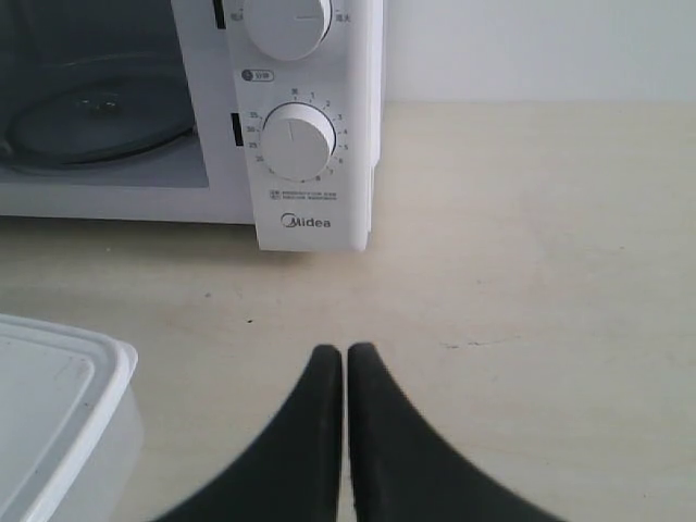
Range to pixel column 286, row 52? Answer in a sentence.
=> Judging by eye, pixel column 286, row 52 is 28.9 cm from the camera.
Locate any dials with one point.
=> column 296, row 143
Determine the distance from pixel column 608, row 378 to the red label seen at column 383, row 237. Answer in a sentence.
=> This photo doesn't show any red label.
